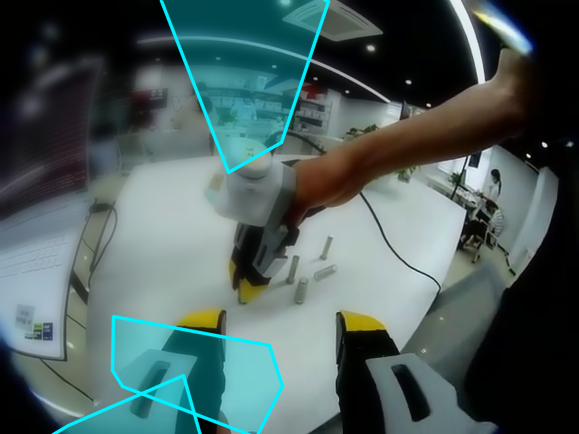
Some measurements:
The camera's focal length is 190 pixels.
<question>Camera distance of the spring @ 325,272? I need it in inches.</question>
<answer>The spring @ 325,272 sits about 14.0 inches away.</answer>
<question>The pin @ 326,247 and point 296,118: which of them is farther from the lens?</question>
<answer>That would be point 296,118.</answer>
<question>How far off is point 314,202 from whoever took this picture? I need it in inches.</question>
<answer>Somewhere near 7.5 inches.</answer>
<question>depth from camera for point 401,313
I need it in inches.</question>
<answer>Approximately 11.3 inches.</answer>
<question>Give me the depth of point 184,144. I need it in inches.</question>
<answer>Its depth is about 41.9 inches.</answer>
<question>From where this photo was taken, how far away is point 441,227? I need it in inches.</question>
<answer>The camera is 26.8 inches from point 441,227.</answer>
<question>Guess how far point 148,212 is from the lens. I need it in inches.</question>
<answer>That's 17.4 inches.</answer>
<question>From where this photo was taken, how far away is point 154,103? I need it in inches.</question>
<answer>About 81.1 inches.</answer>
